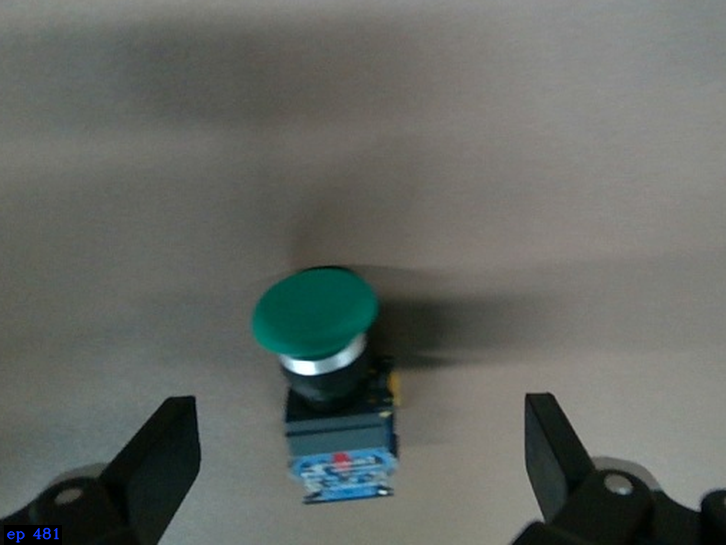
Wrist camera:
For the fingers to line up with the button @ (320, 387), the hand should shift 13 millimeters left.
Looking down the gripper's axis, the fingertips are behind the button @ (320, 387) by 7 millimeters.
